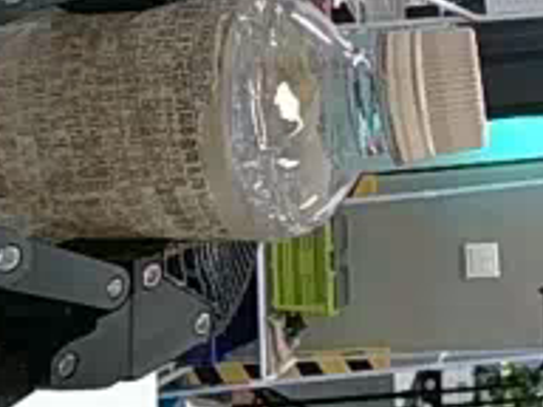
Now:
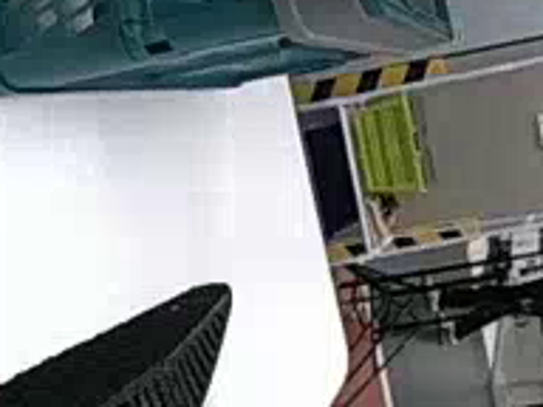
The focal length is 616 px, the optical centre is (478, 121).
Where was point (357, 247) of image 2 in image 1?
[254, 369]
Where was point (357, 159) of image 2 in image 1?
[267, 272]
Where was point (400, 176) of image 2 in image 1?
[309, 295]
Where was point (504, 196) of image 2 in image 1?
[421, 328]
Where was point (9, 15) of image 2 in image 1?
out of view
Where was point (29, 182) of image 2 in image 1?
out of view
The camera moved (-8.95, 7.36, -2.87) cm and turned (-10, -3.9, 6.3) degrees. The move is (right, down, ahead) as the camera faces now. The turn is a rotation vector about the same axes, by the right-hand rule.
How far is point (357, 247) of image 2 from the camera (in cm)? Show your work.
Match in image 1: (254, 369)
Lens distortion: small
With the camera's turn undone = (254, 369) rotated by (10, 3.9, -6.3) degrees = (332, 266)
Disparity in x = 332 - 357 = -25 px
Pixels from centre = 332 - 478 = -146 px
Depth = (focal length × move right - pixels from centre × move ahead) / disparity = (616 × (-8.95) - (-146) × (-2.87)) / (-25) = (-5513.2 - 419.02) / (-25) = -5932.22 / (-25) = 237.3 cm
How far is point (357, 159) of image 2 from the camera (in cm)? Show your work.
Match in image 1: (267, 272)
Lens distortion: small
With the camera's turn undone = (267, 272) rotated by (10, 3.9, -6.3) degrees = (329, 179)
Disparity in x = 329 - 357 = -28 px
Pixels from centre = 329 - 478 = -149 px
Depth = (focal length × move right - pixels from centre × move ahead) / disparity = (616 × (-8.95) - (-149) × (-2.87)) / (-28) = (-5513.2 - 427.63) / (-28) = -5940.83 / (-28) = 212.2 cm
